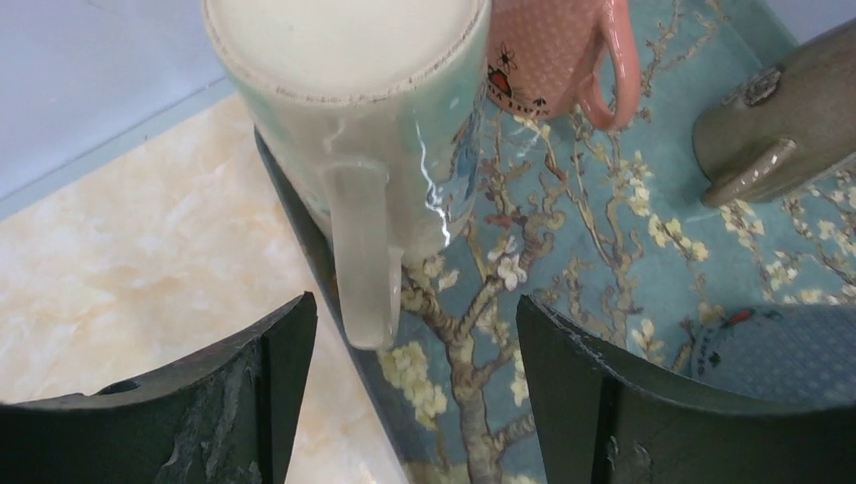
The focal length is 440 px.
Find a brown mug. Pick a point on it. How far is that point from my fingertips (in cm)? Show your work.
Where the fingertips would meet: pixel (416, 305), depth ≈ 14.9 cm
Brown mug: pixel (777, 132), depth ≈ 20.3 cm
Forward = object depth − fingertip depth = 20.3 − 14.9 = 5.4 cm
Right of the fingertips ≈ 16.9 cm
Down from the fingertips ≈ -7.3 cm
Straight-line distance = √(forward² + right² + down²) = √(5.4² + 16.9² + (-7.3)²) = 19.2 cm
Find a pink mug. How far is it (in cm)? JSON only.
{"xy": [550, 51], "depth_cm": 20.6}
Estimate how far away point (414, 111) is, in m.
0.109
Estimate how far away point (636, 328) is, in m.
0.226
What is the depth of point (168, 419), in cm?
6.2
